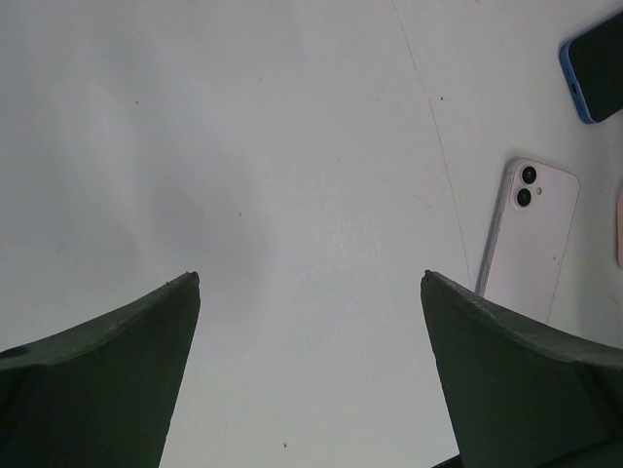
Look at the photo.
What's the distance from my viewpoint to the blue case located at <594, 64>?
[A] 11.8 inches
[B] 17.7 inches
[A]
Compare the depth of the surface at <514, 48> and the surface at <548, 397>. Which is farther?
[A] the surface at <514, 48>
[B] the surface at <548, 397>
[A]
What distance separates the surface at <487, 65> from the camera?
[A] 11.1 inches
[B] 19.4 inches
[A]
